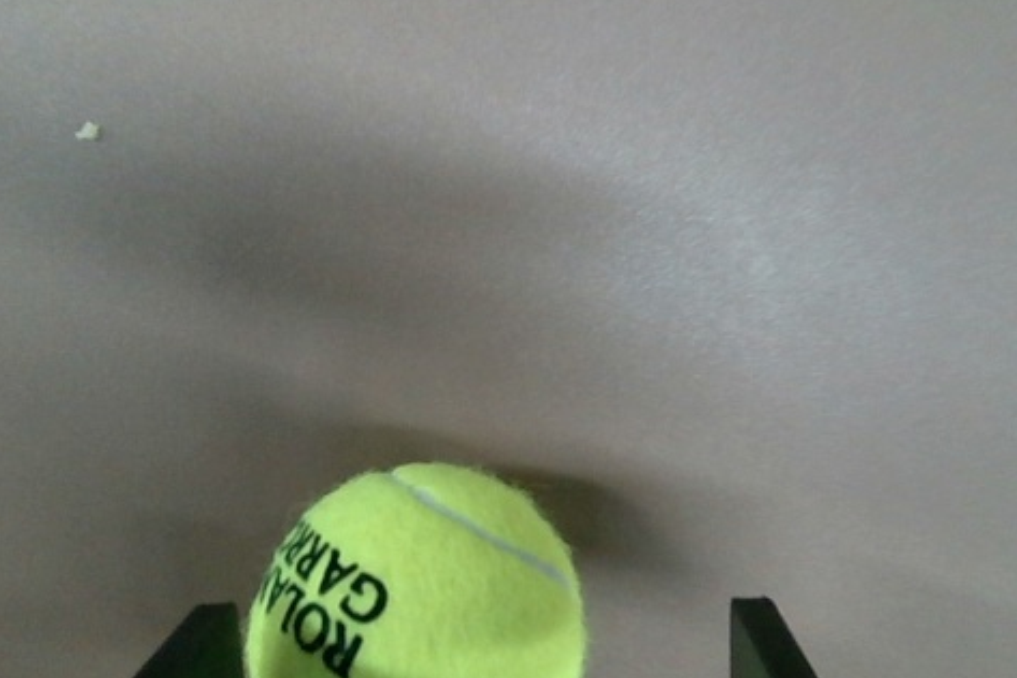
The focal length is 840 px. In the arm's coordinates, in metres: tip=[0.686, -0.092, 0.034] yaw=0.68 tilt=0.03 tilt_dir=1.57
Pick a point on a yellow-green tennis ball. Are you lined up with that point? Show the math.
Yellow-green tennis ball: at (416, 627)
Where the gripper would land: (487, 620)
Error right in the image ≈ -0.011 m
Error up in the image ≈ 0.009 m
Image right, in the arm's axes = (cos(yaw), sin(yaw)) = (cos(0.68), sin(0.68)) = (0.778, 0.629)
Image up, in the arm's axes = (-sin(yaw), cos(yaw)) = (-0.629, 0.778)
Move = error right · image right + error up · image up = -0.011 · (0.778, 0.629) + 0.009 · (-0.629, 0.778) = (-0.014, 0.000) m
New position = tip + move = (0.686, -0.092) + (-0.014, 0.000) = (0.672, -0.092) m
Distance to move = √((-0.014)² + 0.000²) = 0.014 m
Lined up (within 0.02 m)? 0.014 < 0.02, so yes
